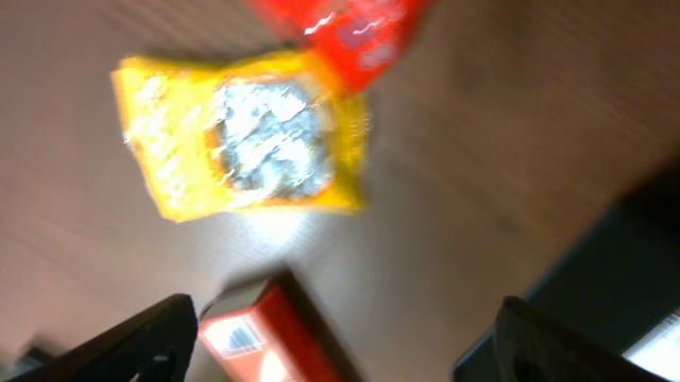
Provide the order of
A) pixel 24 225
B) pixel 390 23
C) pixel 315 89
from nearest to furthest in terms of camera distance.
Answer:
1. pixel 390 23
2. pixel 315 89
3. pixel 24 225

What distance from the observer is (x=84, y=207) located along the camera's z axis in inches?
11.91

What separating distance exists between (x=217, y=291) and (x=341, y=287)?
0.12 metres

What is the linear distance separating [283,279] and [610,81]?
258 mm

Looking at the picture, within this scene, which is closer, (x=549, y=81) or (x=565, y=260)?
(x=549, y=81)

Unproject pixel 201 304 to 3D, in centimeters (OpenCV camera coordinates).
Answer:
(-13.1, 10.4, 31.7)

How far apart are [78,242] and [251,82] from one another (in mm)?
253

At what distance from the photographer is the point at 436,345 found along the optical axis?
27.9 cm

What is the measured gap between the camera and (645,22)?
17.6 cm

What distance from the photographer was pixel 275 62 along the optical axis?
0.20 meters

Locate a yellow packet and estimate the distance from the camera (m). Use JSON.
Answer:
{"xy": [250, 138], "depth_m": 0.217}

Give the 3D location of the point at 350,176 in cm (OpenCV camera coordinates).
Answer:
(0.4, -1.0, 22.4)

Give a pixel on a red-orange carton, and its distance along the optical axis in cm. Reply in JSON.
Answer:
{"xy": [266, 334], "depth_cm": 25.7}

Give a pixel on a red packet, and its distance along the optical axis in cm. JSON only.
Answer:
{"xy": [345, 25], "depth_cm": 18.4}

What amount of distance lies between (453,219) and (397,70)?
10.5cm

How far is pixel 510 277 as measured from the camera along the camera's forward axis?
0.24m

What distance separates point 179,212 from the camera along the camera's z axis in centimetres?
26.4

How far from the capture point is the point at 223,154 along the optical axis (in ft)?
0.73

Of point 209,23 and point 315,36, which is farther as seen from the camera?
point 209,23

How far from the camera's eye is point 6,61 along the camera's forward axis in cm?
26.2
